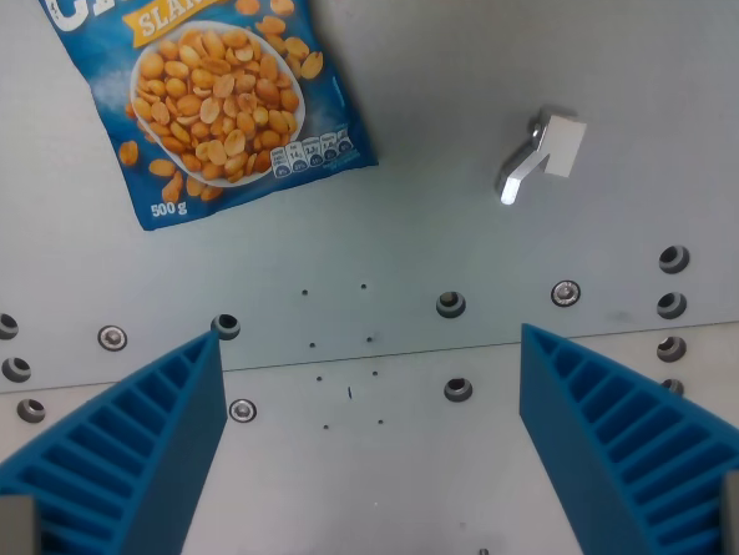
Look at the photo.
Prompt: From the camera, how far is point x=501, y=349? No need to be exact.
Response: 38 centimeters

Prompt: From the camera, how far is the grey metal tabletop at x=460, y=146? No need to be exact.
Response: 34 centimeters

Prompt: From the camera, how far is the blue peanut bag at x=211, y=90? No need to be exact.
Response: 32 centimeters

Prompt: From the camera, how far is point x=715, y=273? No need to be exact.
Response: 36 centimeters

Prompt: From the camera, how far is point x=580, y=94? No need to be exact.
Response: 33 centimeters

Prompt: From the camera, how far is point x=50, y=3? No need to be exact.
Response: 30 centimeters

